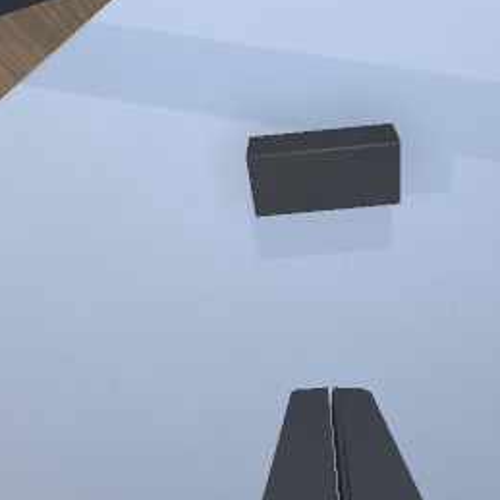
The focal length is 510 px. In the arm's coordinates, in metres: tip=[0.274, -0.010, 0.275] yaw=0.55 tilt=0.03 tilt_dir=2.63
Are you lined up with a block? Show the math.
Block: pixel (325, 170)
Spot straight below the gripper: (305, 68)
Offset right in the picture ~ 0.014 m
Offset up in the picture ~ -0.056 m
Picture right, in the arm's axes = (cos(yaw), sin(yaw)) = (cos(0.55), sin(0.55)) = (0.853, 0.523)
Picture up, in the arm's axes = (-sin(yaw), cos(yaw)) = (-0.523, 0.853)
Move = offset right * picture right + offset up * picture up = 0.014 * (0.853, 0.523) + (-0.056) * (-0.523, 0.853) = (0.041, -0.040) m
Goal = tip + move = (0.274, -0.010) + (0.041, -0.040) = (0.315, -0.050) m
Length of the move = sqrt(0.041**2 + (-0.040)**2) = 0.057 m
Lined up (within 0.02 m)? 0.057 >= 0.02, so no
